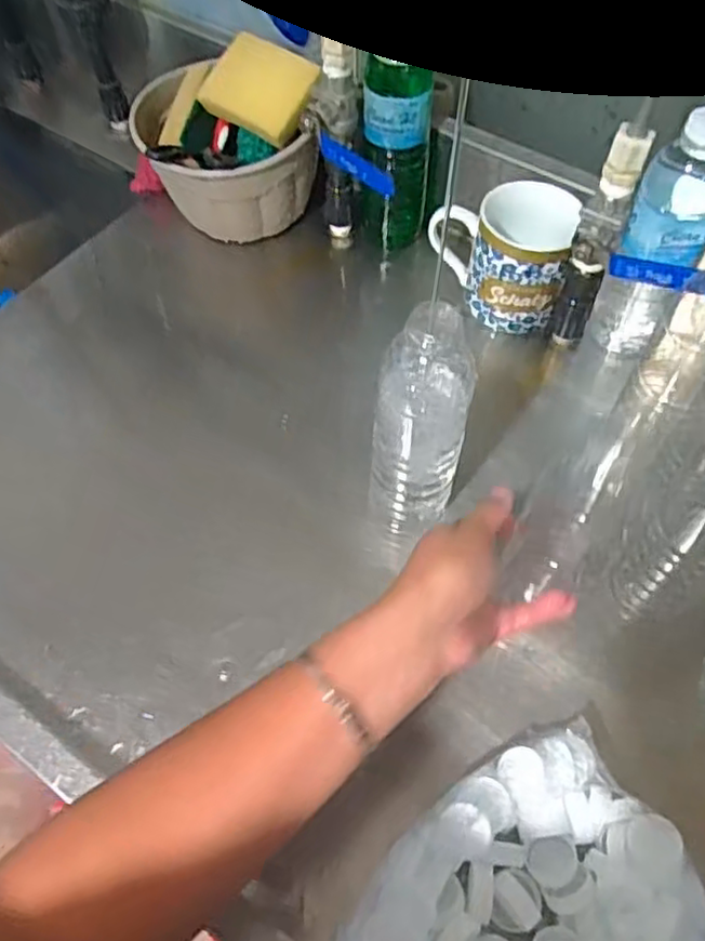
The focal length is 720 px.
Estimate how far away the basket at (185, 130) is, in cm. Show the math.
Opposite edges: (241, 32), (241, 245)
Actual size ~ 20.4 cm
Size in the image = 245 - 32 = 213 px
Depth = focal length * actual size / size in the image = 720 * 20.4 / 213 = 69.0 cm
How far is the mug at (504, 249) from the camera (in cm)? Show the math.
Opposite edges: (514, 180), (514, 335)
Actual size ~ 13.5 cm
Size in the image = 335 - 180 = 155 px
Depth = focal length * actual size / size in the image = 720 * 13.5 / 155 = 62.7 cm
